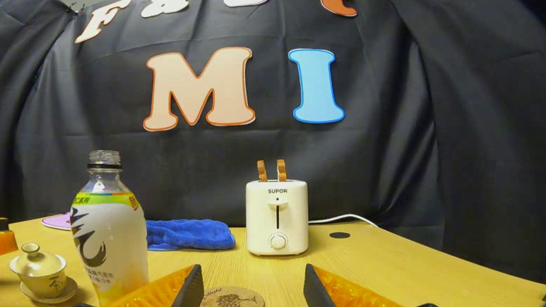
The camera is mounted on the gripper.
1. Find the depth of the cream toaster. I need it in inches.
17.8 inches
